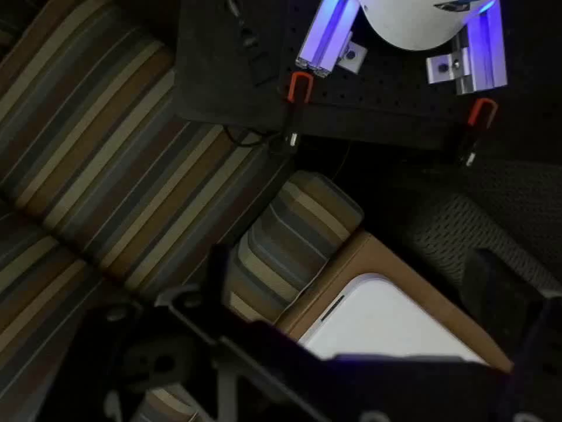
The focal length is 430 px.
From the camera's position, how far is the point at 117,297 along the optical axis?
2.961 feet

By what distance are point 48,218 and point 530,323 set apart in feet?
3.22

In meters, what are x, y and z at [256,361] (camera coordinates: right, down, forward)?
(-0.005, 0.030, 0.085)

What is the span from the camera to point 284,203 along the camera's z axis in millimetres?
754

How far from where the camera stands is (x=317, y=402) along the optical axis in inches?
2.86

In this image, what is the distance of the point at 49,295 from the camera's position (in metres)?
0.80

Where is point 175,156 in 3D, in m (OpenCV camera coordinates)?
(-0.226, -0.116, 0.914)

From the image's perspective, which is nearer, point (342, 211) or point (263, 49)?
point (263, 49)

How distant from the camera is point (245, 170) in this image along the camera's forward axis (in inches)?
36.41

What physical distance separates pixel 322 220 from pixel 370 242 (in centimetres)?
8.8

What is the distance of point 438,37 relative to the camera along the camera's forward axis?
531mm

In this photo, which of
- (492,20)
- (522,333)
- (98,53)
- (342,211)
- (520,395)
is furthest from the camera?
(98,53)

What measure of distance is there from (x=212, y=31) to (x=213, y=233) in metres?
0.46

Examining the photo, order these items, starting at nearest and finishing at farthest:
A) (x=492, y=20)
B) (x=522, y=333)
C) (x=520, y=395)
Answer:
(x=520, y=395), (x=522, y=333), (x=492, y=20)

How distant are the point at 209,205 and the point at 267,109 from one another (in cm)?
37.1

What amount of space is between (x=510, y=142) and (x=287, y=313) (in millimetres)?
449

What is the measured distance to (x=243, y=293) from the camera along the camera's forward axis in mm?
739

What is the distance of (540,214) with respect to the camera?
0.96 metres

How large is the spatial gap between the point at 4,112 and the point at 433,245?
2.944 ft

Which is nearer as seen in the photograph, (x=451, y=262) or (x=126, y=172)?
(x=451, y=262)

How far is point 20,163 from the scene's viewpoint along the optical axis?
90.3 centimetres

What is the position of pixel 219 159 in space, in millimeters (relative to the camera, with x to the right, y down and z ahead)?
(-132, -110, 920)

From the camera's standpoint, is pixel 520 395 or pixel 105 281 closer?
pixel 520 395
